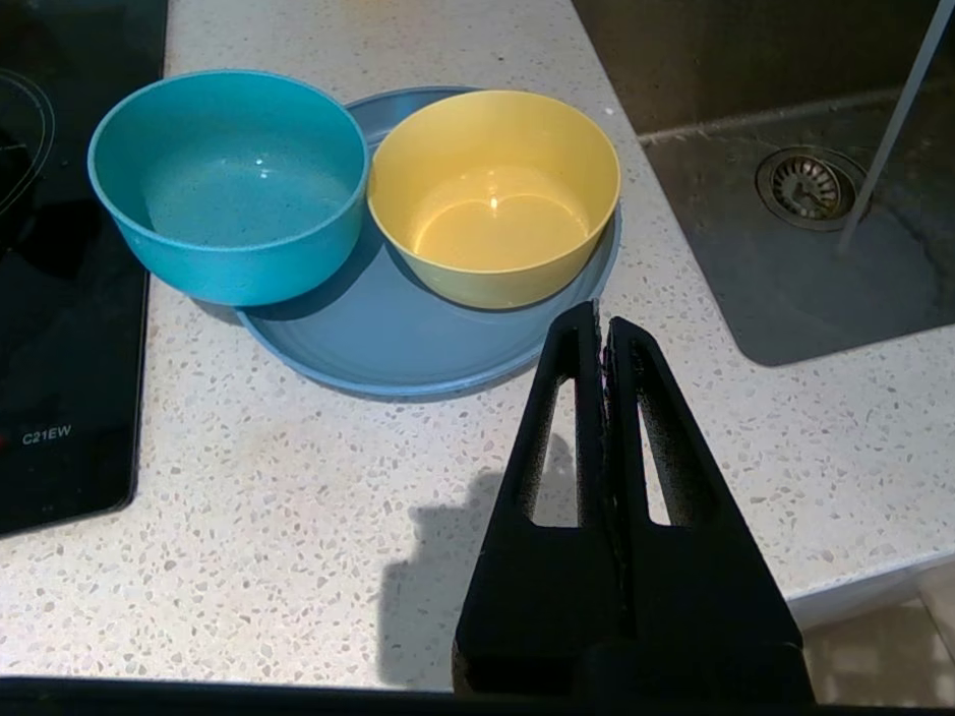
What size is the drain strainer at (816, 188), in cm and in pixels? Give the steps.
True size ≈ 9.5 cm
Opposite edges: (758, 169), (852, 201)
Size in the image = √((852 − 758)² + (201 − 169)²) = 99 px
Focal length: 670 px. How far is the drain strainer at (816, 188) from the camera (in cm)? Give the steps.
Depth = focal length × true size ÷ size in the image = 670 × 9.5 ÷ 99 = 64.3 cm
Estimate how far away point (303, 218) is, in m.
0.34
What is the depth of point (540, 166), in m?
0.36
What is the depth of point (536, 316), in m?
0.32
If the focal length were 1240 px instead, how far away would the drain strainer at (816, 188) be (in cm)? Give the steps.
Depth = focal length × true size ÷ size in the image = 1240 × 9.5 ÷ 99 = 119.0 cm
